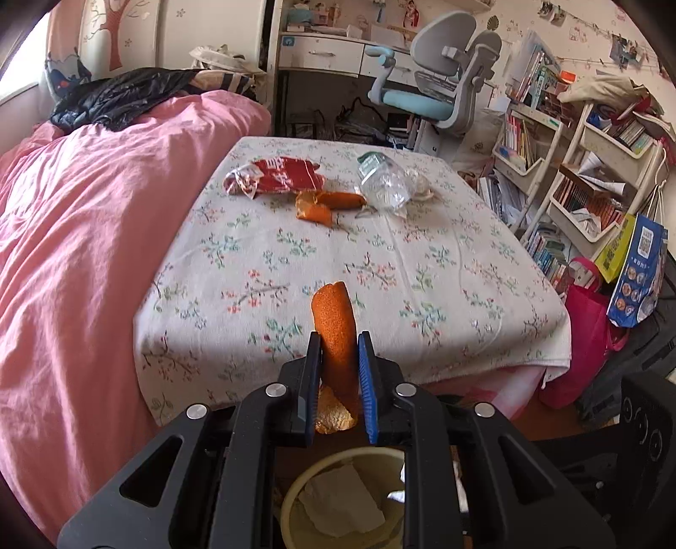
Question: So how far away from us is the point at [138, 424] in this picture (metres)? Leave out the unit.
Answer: 0.146

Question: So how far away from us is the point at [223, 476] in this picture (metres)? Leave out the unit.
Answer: 0.042

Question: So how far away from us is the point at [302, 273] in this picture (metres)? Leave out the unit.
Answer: 0.241

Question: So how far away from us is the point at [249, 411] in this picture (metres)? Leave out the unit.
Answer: 0.067

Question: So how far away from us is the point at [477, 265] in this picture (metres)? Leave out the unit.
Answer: 0.291

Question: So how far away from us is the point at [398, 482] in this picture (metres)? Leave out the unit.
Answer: 0.331

